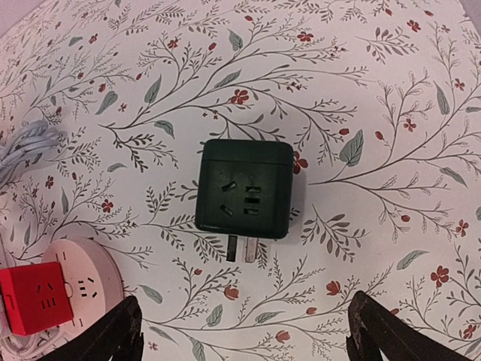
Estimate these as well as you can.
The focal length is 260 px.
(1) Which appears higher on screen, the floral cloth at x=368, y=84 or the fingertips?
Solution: The floral cloth at x=368, y=84.
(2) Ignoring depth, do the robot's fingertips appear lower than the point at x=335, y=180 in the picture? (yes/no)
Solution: Yes.
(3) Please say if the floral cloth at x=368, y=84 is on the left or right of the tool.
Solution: Right.
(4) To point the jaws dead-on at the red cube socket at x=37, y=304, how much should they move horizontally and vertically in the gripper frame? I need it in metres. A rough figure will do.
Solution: Left: 0.17 metres and down: 0.07 metres.
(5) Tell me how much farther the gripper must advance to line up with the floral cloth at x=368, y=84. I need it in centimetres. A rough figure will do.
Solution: 15 centimetres.
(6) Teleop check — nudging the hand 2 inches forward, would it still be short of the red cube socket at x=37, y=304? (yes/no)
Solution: No.
